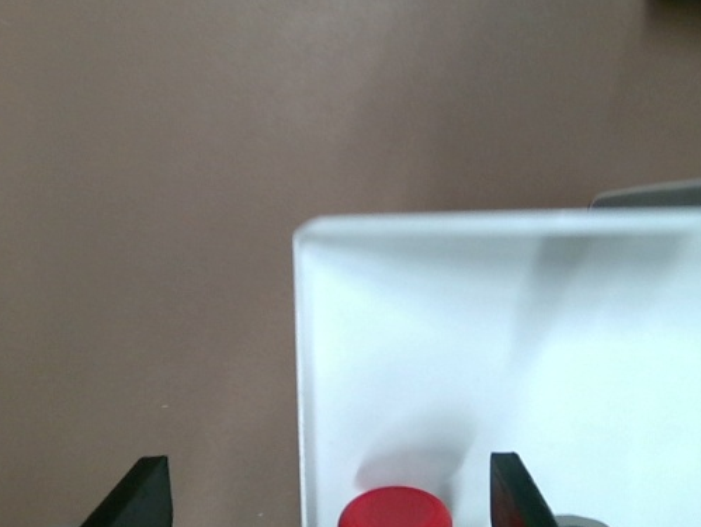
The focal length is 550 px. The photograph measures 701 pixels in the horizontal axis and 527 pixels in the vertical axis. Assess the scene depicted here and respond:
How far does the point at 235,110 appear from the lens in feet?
1.10

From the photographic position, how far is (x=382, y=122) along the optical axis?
337 millimetres

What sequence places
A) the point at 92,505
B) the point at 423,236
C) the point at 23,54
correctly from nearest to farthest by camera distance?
the point at 423,236 → the point at 23,54 → the point at 92,505

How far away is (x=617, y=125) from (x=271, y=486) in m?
0.32

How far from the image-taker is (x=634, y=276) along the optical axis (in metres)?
0.19

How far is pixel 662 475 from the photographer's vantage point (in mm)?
202

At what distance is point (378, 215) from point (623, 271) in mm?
173

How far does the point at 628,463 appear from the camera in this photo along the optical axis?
7.93 inches

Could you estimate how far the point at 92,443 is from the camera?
0.35 metres

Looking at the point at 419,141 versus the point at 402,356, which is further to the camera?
the point at 419,141

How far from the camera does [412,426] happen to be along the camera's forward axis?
0.20 meters

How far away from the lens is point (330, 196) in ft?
1.12

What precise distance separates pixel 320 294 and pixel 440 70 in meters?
0.20

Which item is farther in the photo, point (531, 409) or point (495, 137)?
point (495, 137)

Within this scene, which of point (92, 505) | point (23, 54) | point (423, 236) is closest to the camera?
point (423, 236)

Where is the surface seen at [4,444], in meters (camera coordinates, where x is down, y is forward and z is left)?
(0.117, 0.352, 0.222)

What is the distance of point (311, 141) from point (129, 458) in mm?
236

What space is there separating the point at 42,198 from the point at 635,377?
1.102 feet

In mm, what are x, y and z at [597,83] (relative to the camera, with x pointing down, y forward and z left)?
(-113, 336, -156)

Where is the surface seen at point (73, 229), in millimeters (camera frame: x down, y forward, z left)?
(-21, 339, 171)

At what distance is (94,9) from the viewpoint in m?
0.33

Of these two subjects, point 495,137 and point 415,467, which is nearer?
point 415,467

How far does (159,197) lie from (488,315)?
22.9 centimetres
